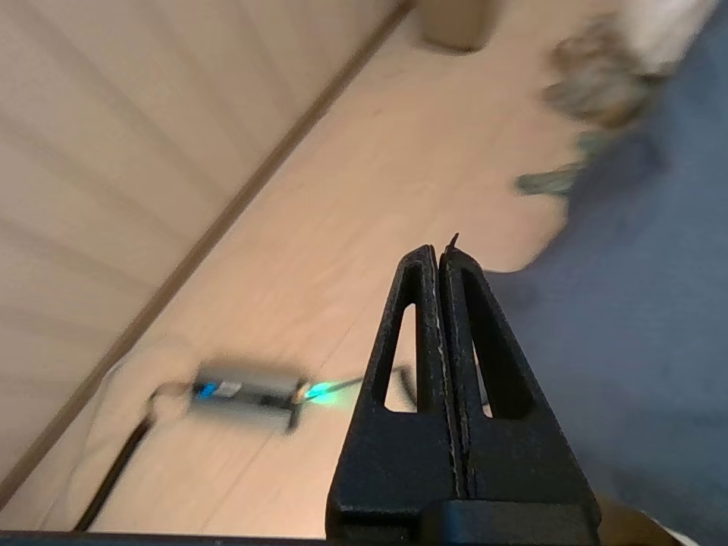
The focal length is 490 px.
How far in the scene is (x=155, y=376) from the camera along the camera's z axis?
40.37 inches

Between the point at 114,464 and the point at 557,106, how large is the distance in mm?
1159

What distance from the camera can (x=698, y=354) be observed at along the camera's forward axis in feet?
1.19

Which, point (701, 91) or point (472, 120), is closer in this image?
point (701, 91)

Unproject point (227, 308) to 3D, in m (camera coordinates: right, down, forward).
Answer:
(-0.277, 0.072, 1.026)

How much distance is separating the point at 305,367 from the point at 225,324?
0.19 metres

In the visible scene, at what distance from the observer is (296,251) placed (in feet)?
3.38

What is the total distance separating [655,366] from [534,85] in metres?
0.84

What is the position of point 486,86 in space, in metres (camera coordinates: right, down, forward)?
(0.267, -0.408, 1.065)

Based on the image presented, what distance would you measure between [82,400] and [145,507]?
0.836 ft

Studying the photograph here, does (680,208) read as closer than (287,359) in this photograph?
Yes

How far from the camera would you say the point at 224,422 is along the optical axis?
0.97m

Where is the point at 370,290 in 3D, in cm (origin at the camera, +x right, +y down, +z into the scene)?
(1.4, 3.4, 98.2)

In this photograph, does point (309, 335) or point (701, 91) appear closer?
point (701, 91)

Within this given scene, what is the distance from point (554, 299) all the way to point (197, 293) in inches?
32.50

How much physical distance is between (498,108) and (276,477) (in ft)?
2.86

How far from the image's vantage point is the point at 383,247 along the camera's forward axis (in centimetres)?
100.1

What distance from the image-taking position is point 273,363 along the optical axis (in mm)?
979

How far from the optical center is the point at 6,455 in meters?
0.95

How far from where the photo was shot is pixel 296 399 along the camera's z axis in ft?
3.07

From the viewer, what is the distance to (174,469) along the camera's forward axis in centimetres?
97.1
